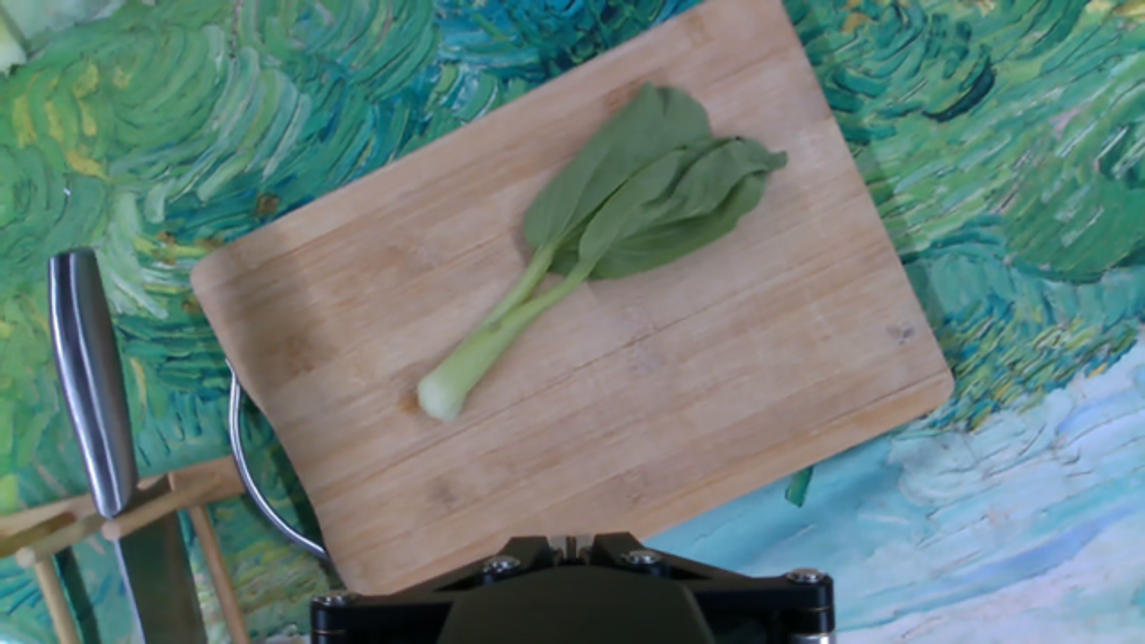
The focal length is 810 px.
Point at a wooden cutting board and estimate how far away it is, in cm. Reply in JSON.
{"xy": [718, 367], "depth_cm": 41.7}
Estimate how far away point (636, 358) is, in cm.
41.7
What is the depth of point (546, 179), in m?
0.41
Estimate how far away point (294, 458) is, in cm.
42.9
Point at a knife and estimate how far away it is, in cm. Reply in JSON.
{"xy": [152, 548], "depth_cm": 39.5}
